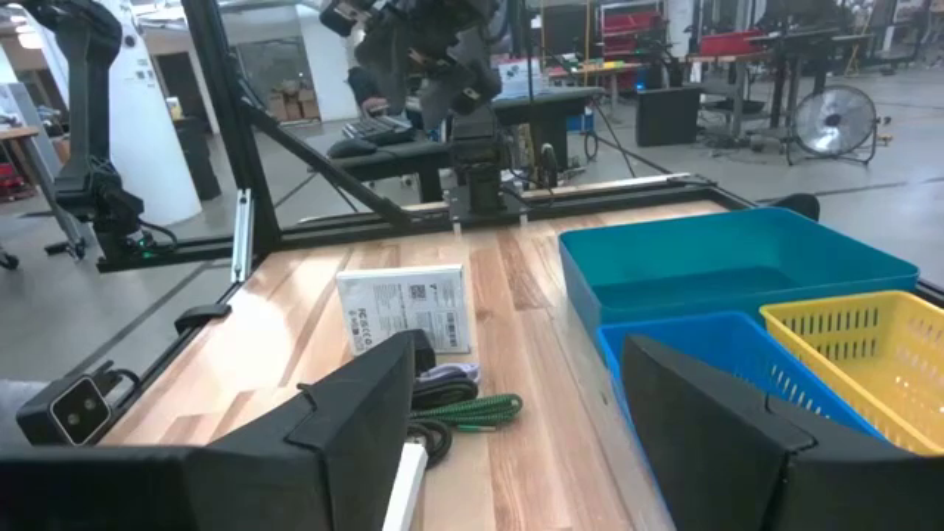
In 3D, how far are the fingertips from the yellow tray at (866, 338)? No need to be exact. -> 39 cm.
Operator question: is the box at (398, 300) on the right of the gripper? -> No.
Along the approach direction, how far is the box at (398, 300) past the fingertips? No need to be exact. -> 31 cm.
how much further forward from the gripper tips to the blue tray at (719, 338)
No need to be exact. -> 22 cm.
